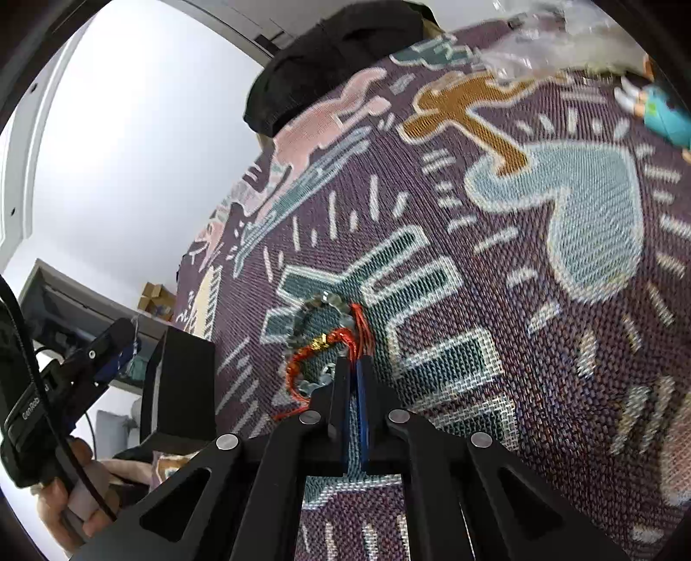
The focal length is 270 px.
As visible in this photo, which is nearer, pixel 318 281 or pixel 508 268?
pixel 508 268

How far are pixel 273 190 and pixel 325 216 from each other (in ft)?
0.580

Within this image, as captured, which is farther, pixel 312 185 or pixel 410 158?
pixel 312 185

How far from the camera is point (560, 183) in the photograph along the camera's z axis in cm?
9.8

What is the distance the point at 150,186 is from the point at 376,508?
82.58 inches

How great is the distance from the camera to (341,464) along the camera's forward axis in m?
0.066

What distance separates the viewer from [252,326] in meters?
0.227

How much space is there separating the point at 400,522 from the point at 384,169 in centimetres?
23.2

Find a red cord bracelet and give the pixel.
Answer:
[326, 343]

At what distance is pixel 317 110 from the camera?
314 millimetres

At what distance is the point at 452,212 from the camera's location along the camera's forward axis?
139 mm

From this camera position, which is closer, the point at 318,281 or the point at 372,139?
the point at 318,281

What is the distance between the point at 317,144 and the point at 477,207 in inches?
10.95

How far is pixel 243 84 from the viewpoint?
1.055 meters

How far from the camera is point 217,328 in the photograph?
28.1cm

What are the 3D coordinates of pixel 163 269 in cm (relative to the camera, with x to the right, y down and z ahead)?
(-166.3, -25.2, 195.5)

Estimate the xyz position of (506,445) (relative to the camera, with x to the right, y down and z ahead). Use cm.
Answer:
(5.9, 5.6, 7.6)

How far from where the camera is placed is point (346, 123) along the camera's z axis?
29.8 centimetres
